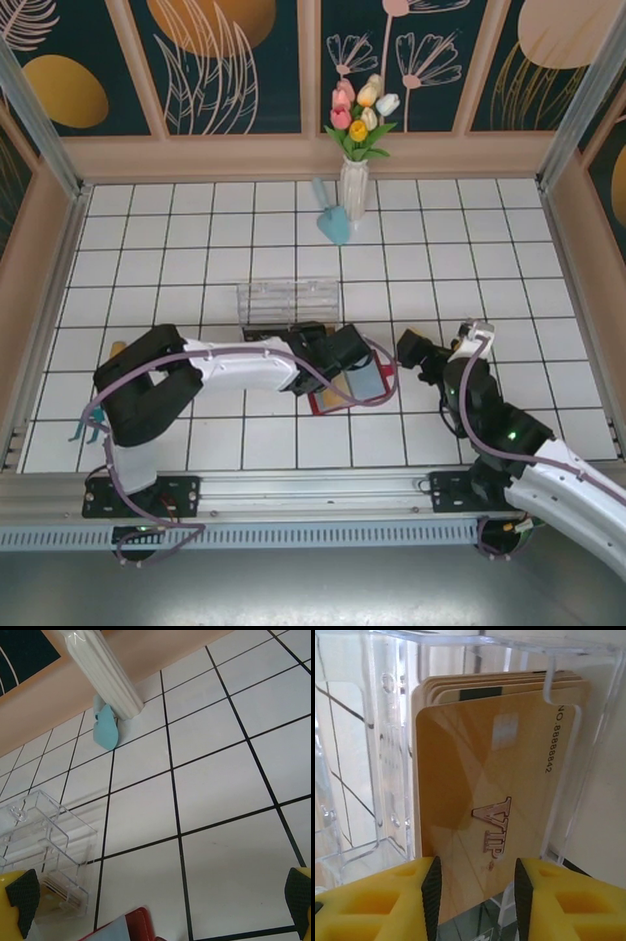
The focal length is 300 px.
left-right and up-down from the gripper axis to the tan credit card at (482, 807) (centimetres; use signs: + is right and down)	0.1, -1.8
